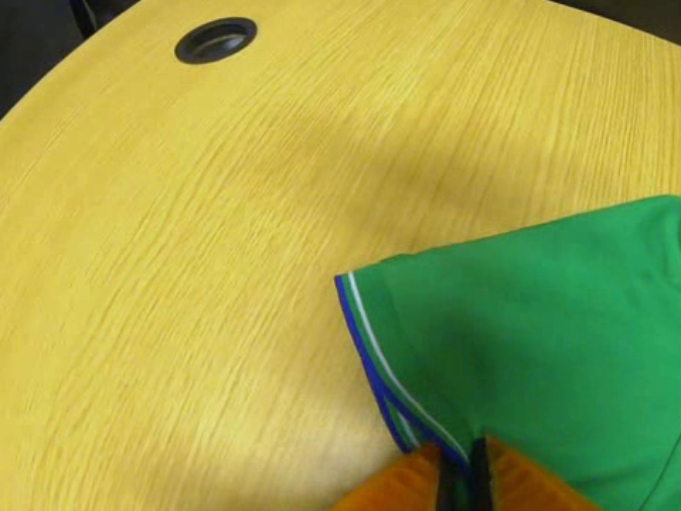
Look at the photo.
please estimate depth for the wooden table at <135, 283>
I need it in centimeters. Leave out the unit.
17.4

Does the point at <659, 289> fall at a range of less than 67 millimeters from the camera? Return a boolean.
false

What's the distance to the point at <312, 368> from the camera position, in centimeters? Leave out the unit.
14.8

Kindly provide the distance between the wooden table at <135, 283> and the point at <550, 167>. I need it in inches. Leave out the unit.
7.2

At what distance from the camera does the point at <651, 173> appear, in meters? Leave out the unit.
0.167

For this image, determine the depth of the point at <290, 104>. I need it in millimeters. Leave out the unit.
213

